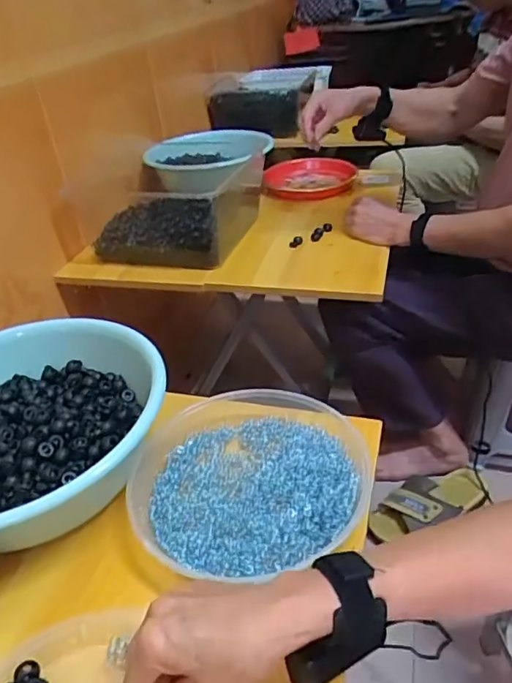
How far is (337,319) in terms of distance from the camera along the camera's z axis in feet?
3.157

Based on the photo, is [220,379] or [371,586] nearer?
[371,586]

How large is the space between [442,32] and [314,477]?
2314mm

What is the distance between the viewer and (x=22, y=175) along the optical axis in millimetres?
806

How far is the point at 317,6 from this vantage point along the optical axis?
177.0 centimetres

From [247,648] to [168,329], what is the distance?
39.34 inches

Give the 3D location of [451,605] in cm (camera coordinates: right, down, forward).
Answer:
(12.6, 17.0, 34.0)

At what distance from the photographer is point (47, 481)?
1.621 ft

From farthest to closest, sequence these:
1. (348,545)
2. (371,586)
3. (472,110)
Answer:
(472,110)
(348,545)
(371,586)

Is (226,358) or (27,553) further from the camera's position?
(226,358)

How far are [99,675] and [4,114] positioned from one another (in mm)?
706

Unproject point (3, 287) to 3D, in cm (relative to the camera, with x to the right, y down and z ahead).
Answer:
(-39.4, -8.4, 82.6)

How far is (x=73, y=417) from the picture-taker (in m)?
0.557

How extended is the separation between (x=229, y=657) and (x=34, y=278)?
28.94 inches

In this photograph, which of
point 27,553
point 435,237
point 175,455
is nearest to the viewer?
point 27,553

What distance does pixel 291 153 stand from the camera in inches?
53.52

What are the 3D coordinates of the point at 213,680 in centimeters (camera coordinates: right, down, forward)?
(-2.6, 20.5, 32.0)

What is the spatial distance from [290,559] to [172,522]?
117 millimetres

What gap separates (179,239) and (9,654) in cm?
66.7

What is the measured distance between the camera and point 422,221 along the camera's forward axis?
2.923 feet

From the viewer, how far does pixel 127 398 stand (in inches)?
24.32

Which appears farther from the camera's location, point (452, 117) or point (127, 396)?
point (452, 117)

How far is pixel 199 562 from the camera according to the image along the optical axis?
0.456 meters
